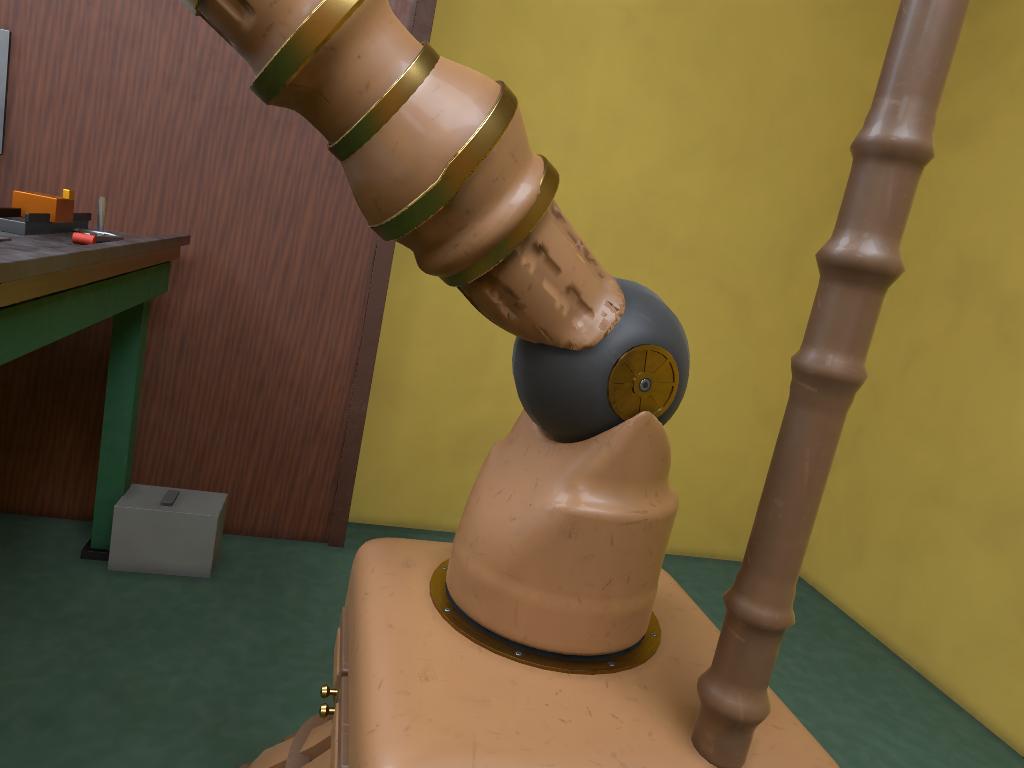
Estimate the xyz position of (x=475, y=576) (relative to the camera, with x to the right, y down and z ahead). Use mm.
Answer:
(-29, 155, 584)

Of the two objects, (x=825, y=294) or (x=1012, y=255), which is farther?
(x=1012, y=255)

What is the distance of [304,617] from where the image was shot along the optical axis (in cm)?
184.2

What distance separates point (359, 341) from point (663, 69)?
4.306 ft

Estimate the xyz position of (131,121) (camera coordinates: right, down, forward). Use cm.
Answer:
(-99.7, -68.8, 189.5)

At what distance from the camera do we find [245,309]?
6.764 ft

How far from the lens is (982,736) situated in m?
1.944

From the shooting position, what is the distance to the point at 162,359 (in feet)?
6.707

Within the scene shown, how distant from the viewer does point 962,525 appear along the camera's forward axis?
2.159 metres

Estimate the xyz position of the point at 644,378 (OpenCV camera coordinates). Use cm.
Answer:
(10.0, -0.4, 54.7)

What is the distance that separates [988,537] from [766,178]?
52.00 inches

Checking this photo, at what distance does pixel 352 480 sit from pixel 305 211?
0.809m

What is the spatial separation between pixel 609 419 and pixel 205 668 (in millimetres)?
1391

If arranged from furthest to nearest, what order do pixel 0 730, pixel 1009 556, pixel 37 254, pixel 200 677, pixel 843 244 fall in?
pixel 1009 556 → pixel 200 677 → pixel 0 730 → pixel 37 254 → pixel 843 244

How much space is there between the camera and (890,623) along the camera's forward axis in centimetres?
236.1

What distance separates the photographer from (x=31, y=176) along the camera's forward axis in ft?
6.149

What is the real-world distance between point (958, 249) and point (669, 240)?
911mm

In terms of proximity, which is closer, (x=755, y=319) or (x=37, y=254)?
(x=37, y=254)

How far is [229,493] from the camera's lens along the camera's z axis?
217.1 centimetres

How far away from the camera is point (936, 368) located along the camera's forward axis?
2.338m

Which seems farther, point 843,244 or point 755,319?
point 755,319

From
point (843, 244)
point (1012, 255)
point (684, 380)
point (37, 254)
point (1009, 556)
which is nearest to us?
point (843, 244)

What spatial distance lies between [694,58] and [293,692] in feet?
7.142
